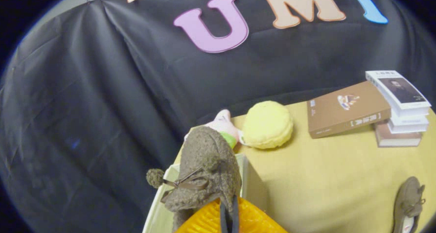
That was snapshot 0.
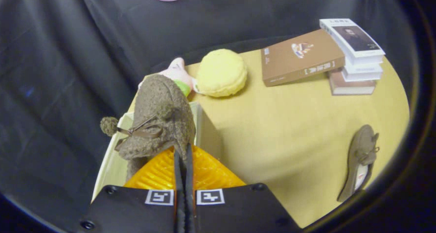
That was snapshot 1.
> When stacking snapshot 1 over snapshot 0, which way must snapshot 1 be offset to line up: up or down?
Down.
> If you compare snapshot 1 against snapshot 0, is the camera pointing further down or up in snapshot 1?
Down.
